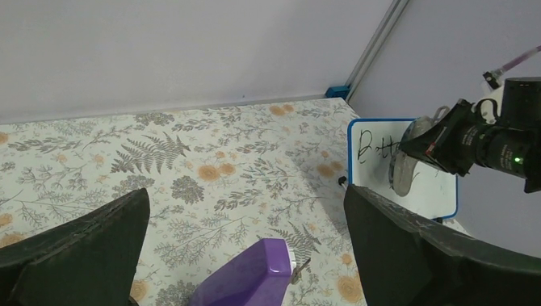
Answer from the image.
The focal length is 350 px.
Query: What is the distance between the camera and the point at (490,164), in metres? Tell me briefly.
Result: Around 0.458 m.
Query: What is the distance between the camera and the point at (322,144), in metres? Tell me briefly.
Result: Around 0.826 m.
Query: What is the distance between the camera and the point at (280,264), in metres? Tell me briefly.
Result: Around 0.330 m.
